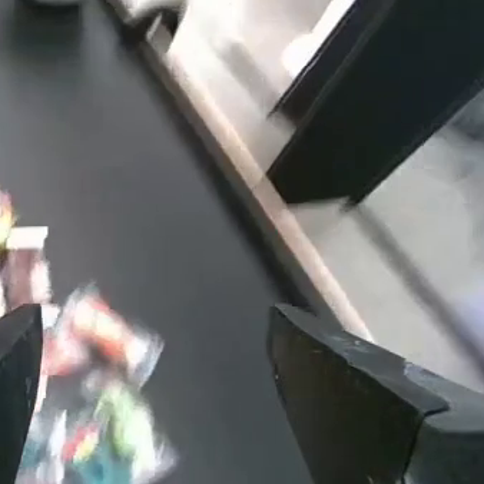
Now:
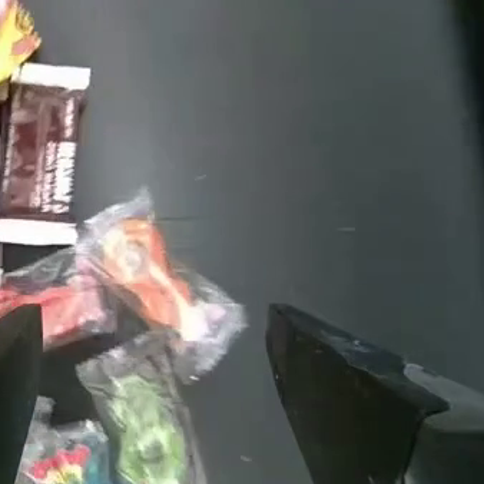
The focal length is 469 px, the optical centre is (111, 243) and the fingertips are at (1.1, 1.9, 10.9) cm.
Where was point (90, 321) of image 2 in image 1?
[77, 357]
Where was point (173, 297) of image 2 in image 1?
[120, 339]
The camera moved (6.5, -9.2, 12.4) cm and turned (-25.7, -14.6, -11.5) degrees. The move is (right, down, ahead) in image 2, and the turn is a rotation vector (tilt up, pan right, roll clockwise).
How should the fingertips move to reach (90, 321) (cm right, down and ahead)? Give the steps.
Same point in image 1: (77, 357)
Lens distortion: small
Without the rotation = (77, 357) rotated by (25.7, 14.6, 11.5) degrees = (198, 147)
Shift in y = 147 - 321 = -174 px
Pixels from centre = 147 - 243 = -96 px
Depth = (focal length × move down - pixels from centre × move ahead) / shift = (469 × (-9.2) - (-96) × 12.4) / (-174) = (-4314.8 - (-1190.4)) / (-174) = -3124.4 / (-174) = 18.0 cm
Right of the camera = (x - centre x) × depth / focal length = (90 - 111) × 18.0 / 469 = -0.8 cm
Down from the camera = (y - centre y) × depth / focal length = (321 - 243) × 18.0 / 469 = 3.0 cm
From the fingertips = (right, down, depth) - fingertips = (-0.8, 3.0, 18.0) - (1.1, 1.9, 10.9) = (-1.9, 1.1, 7.1) cm
Is that point where the fingertips would close? no
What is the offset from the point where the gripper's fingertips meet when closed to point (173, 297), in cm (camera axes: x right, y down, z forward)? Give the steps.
Same point in image 1: (120, 339)
Lens distortion: small
Without the rotation = (120, 339) rotated by (25.7, 14.6, 11.5) degrees = (246, 137)
Shift in y = 137 - 297 = -160 px
Pixels from centre = 137 - 243 = -106 px
Depth = (focal length × move down - pixels from centre × move ahead) / shift = (469 × (-9.2) - (-106) × 12.4) / (-160) = (-4314.8 - (-1314.4)) / (-160) = -3000.4 / (-160) = 18.8 cm
Right of the camera = (x - centre x) × depth / focal length = (173 - 111) × 18.8 / 469 = 2.5 cm
Down from the camera = (y - centre y) × depth / focal length = (297 - 243) × 18.8 / 469 = 2.2 cm
From the fingertips = (right, down, depth) - fingertips = (2.5, 2.2, 18.8) - (1.1, 1.9, 10.9) = (1.4, 0.3, 7.9) cm
Is that point where the fingertips would close? no
